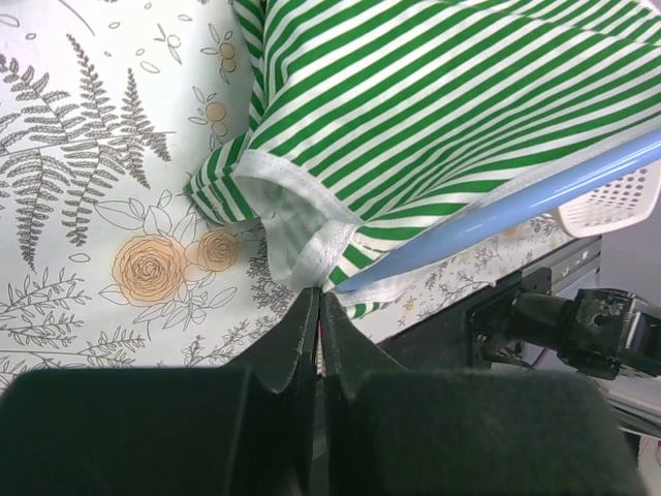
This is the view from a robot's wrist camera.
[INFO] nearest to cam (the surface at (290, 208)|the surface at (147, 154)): The surface at (290, 208).
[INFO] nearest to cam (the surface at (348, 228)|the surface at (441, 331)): The surface at (348, 228).
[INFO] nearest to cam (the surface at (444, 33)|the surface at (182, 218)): The surface at (444, 33).
